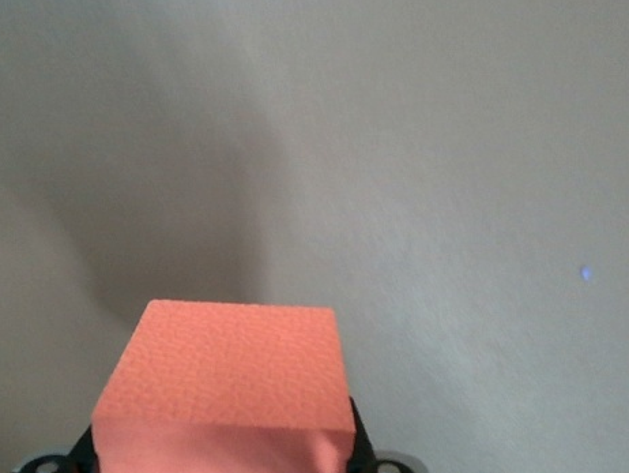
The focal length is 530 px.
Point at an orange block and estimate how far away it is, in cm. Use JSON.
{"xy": [223, 425], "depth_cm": 11.8}
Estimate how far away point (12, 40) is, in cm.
21.0
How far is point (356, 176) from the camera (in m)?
0.225
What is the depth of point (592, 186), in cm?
22.6
